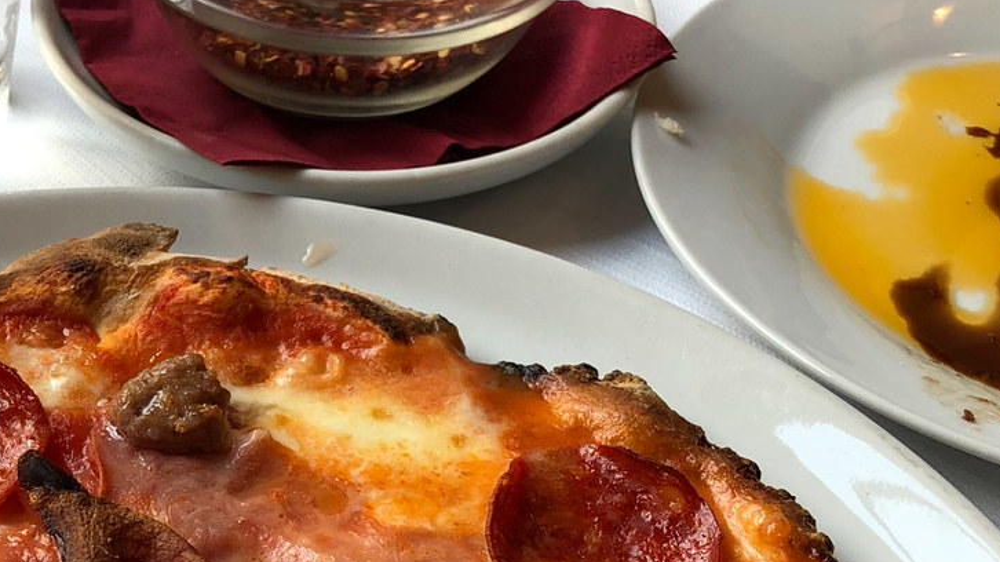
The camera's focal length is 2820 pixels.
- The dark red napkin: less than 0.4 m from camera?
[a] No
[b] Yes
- a
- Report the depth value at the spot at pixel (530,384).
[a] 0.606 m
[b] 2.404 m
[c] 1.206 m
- a
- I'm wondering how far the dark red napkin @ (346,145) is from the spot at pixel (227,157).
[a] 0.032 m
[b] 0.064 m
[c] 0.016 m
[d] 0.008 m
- a
